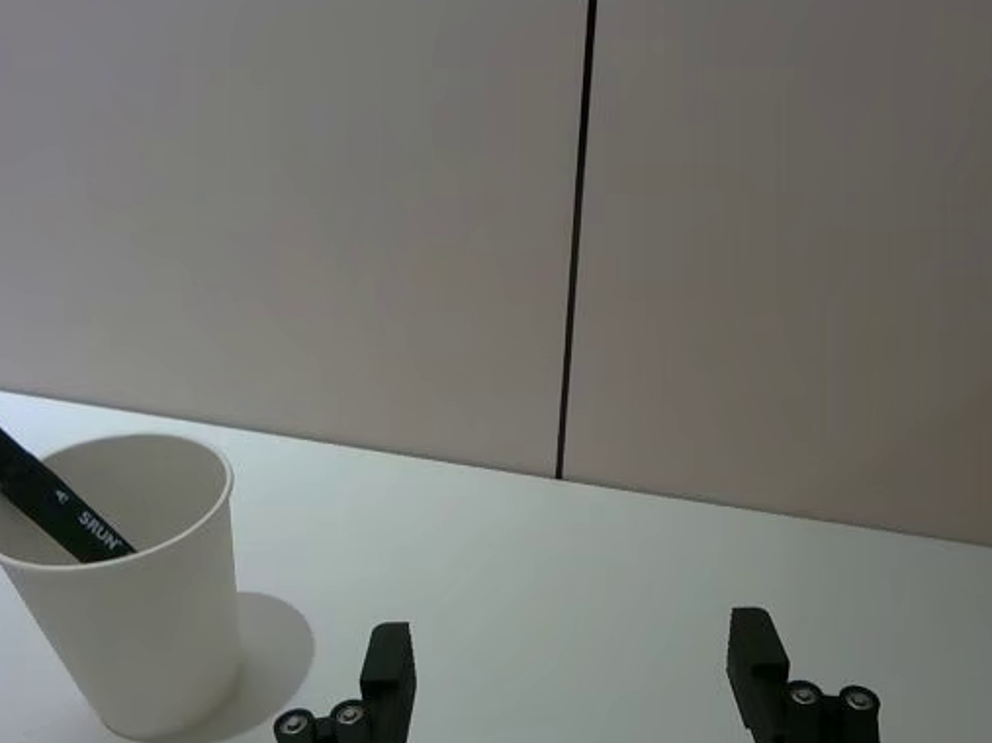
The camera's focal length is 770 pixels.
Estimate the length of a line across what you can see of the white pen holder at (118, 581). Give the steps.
Actual size ~ 14.6 cm
Edges: (65, 448), (235, 694)
Apparent size = sqrt((235 - 65)**2 + (694 - 448)**2) = 299 px
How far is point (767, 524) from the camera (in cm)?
53.3
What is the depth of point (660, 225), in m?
0.461
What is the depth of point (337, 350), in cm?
54.2
